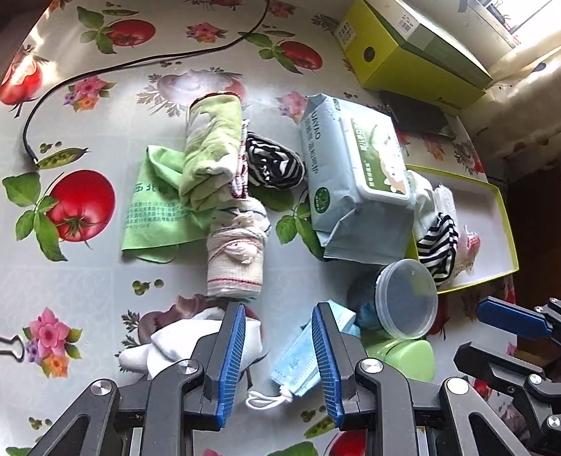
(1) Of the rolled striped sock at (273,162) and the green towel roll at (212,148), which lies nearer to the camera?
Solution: The green towel roll.
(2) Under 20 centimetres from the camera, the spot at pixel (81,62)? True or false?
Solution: False.
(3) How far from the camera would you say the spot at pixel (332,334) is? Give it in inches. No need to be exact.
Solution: 4 inches.
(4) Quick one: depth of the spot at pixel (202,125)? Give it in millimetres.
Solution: 231 millimetres.
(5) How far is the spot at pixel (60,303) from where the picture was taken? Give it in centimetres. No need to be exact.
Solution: 18 centimetres.
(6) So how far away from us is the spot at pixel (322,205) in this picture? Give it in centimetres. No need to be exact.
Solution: 26 centimetres.
